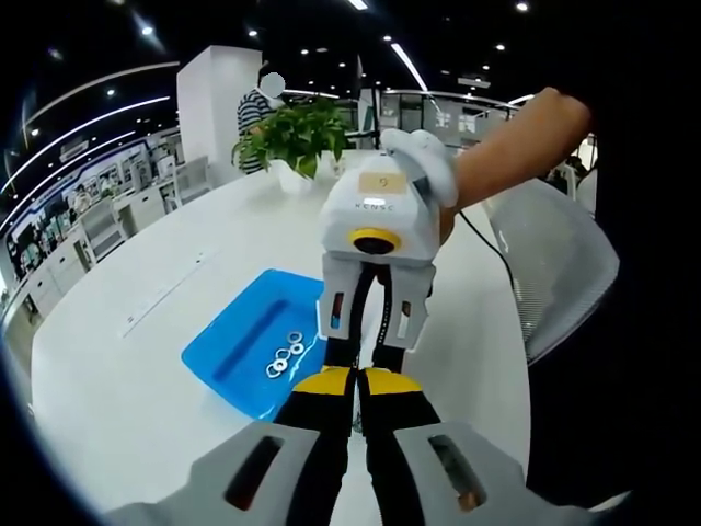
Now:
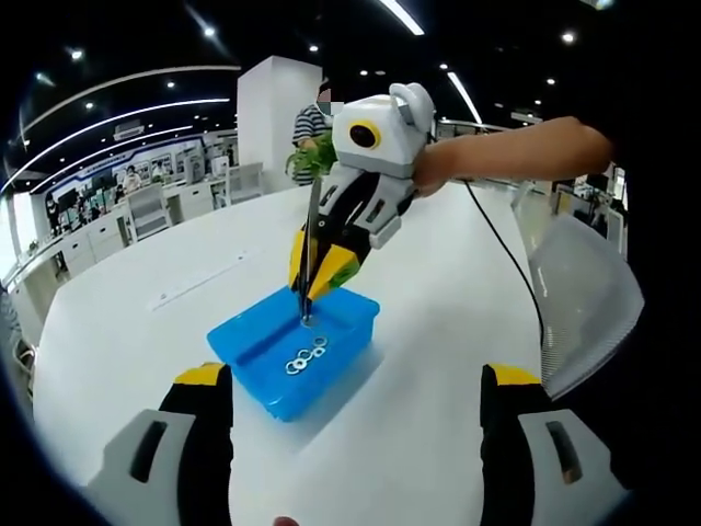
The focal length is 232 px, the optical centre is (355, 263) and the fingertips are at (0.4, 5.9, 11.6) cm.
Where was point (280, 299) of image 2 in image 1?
[247, 299]
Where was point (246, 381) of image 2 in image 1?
[230, 396]
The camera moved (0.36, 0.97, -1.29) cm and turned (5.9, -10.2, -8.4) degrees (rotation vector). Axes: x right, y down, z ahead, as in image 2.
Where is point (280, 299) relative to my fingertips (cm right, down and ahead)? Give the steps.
Same point in image 1: (247, 299)
Lens distortion: small
With the camera's turn undone = (247, 299) rotated by (-5.9, 10.2, 8.4) degrees = (287, 308)
Shift in y = 308 - 299 = 9 px, too small to triangulate
Estimated depth ≈ 28.7 cm
Right of the camera ≈ -9.6 cm
Down from the camera ≈ 4.7 cm
Offset = (right, down, depth) - fingertips = (-9.6, 4.7, 28.7) - (0.4, 5.9, 11.6) = (-10.0, -1.2, 17.1) cm
Between the fingers? no
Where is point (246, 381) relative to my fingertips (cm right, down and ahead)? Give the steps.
Same point in image 1: (230, 396)
Lens distortion: too large to triangulate
Estimated depth ≈ 16.3 cm
Right of the camera ≈ -9.2 cm
Down from the camera ≈ 10.1 cm
Offset = (right, down, depth) - fingertips = (-9.2, 10.1, 16.3) - (0.4, 5.9, 11.6) = (-9.6, 4.2, 4.7) cm
Between the fingers? no
